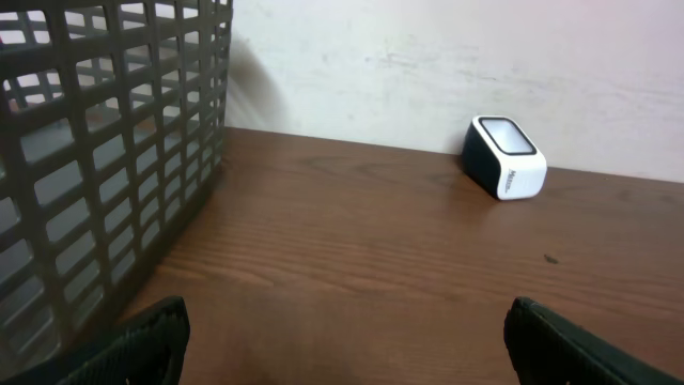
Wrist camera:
Find the true width of the white barcode scanner.
Answer: Best guess: 5.4 inches.
What's the z-distance of the white barcode scanner from the camera?
Answer: Maybe 18.9 inches.
